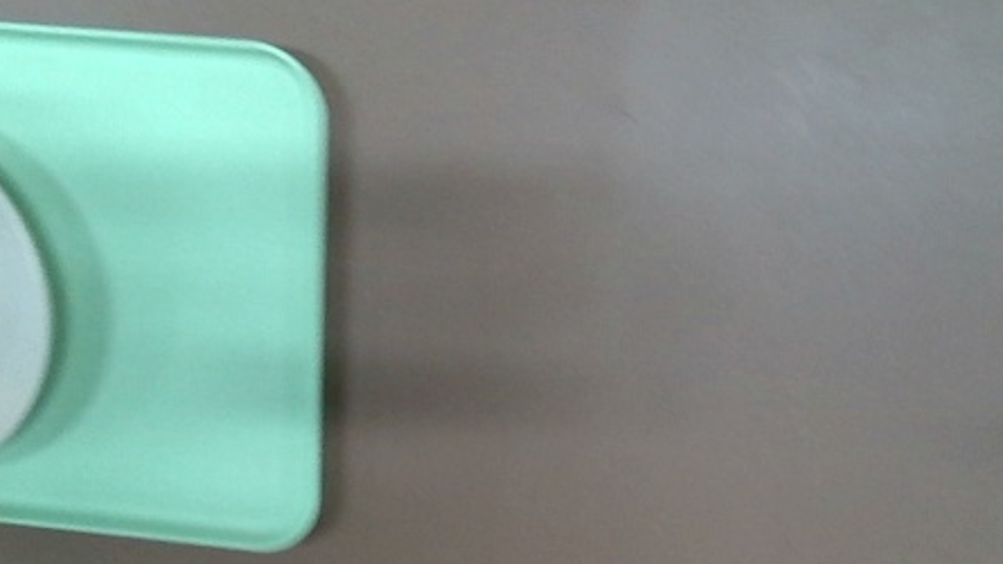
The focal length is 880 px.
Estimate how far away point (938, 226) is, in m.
0.42
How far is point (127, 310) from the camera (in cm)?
46.0
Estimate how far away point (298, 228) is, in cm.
44.3
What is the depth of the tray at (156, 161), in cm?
47.6
